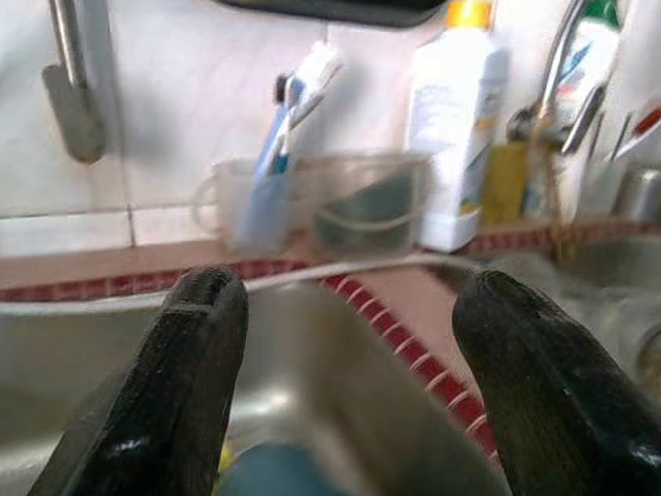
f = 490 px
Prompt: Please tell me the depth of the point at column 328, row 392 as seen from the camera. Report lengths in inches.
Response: Approximately 16.8 in.

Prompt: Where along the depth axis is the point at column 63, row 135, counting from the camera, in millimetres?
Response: Approximately 340 mm.

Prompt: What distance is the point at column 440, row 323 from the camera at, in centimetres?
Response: Approximately 36.0 cm.

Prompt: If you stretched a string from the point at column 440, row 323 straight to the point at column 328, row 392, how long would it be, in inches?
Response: Approximately 5.1 in.

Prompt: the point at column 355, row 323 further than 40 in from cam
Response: No.

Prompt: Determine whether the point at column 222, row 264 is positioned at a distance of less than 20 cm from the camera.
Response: No.

